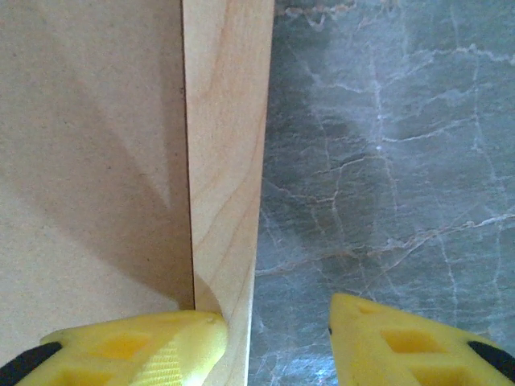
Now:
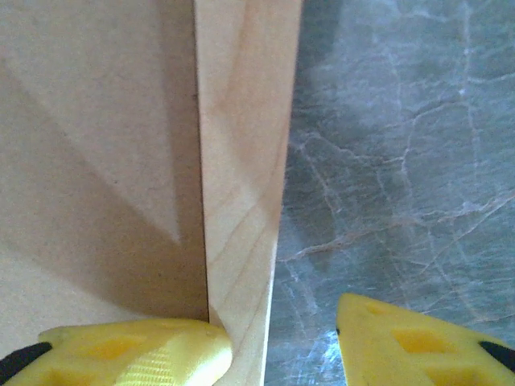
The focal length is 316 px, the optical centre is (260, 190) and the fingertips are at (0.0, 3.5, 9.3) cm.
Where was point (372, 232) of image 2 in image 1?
[309, 261]
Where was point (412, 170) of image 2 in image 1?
[342, 209]
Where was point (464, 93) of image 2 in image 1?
[381, 149]
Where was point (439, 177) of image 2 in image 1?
[365, 216]
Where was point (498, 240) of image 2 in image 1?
[421, 274]
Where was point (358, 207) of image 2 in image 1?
[296, 239]
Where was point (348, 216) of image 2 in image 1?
[287, 246]
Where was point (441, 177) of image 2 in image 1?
[367, 216]
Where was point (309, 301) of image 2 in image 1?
[256, 320]
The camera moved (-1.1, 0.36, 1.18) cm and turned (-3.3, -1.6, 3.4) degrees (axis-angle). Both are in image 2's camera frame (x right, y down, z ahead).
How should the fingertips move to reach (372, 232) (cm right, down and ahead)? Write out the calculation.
Match in image 1: (309, 261)
Lens distortion: small
Corrected for the turn = (309, 261) rotated by (3.3, 1.6, -3.4) degrees = (321, 239)
Parallax in x = 321 - 372 = -51 px
Pixels from centre = 321 - 260 = 61 px
Depth = (focal length × move right - pixels from centre × move ahead) / parallax = (316 × (-1.1) - 61 × 1.18) / (-51) = (-347.6 - 71.98) / (-51) = -419.58 / (-51) = 8.2 cm
Right of the camera = (x - centre x) × depth / focal length = (372 - 260) × 8.2 / 316 = 2.9 cm
Down from the camera = (y - centre y) × depth / focal length = (232 - 190) × 8.2 / 316 = 1.1 cm
Offset = (right, down, depth) - fingertips = (2.9, 1.1, 8.2) - (0.0, 3.5, 9.3) = (2.9, -2.4, -1.1) cm
Would the fingertips close on that exact spot? no
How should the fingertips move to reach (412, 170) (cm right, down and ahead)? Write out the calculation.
Match in image 1: (342, 209)
Lens distortion: small
Corrected for the turn = (342, 209) rotated by (3.3, 1.6, -3.4) degrees = (352, 186)
Parallax in x = 352 - 412 = -60 px
Pixels from centre = 352 - 260 = 92 px
Depth = (focal length × move right - pixels from centre × move ahead) / parallax = (316 × (-1.1) - 92 × 1.18) / (-60) = (-347.6 - 108.56) / (-60) = -456.16 / (-60) = 7.6 cm
Right of the camera = (x - centre x) × depth / focal length = (412 - 260) × 7.6 / 316 = 3.7 cm
Down from the camera = (y - centre y) × depth / focal length = (170 - 190) × 7.6 / 316 = -0.5 cm
Offset = (right, down, depth) - fingertips = (3.7, -0.5, 7.6) - (0.0, 3.5, 9.3) = (3.7, -4.0, -1.7) cm
Would the fingertips close on that exact spot? no
